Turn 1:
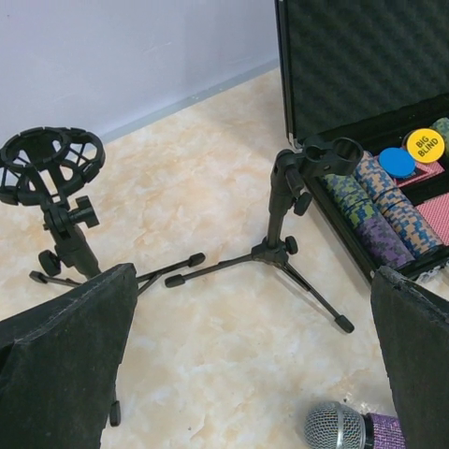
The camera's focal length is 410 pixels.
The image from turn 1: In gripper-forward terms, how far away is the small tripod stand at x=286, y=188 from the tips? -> ~0.161 metres
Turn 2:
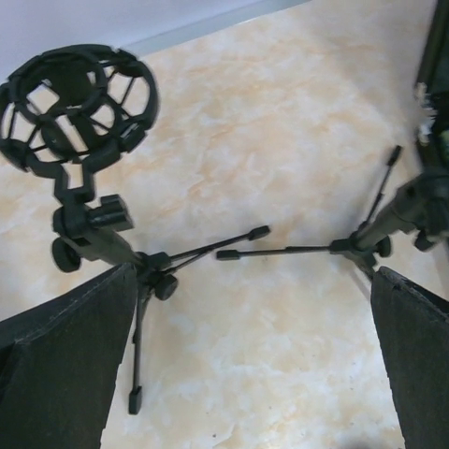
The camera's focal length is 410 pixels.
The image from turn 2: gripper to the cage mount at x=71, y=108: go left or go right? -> left
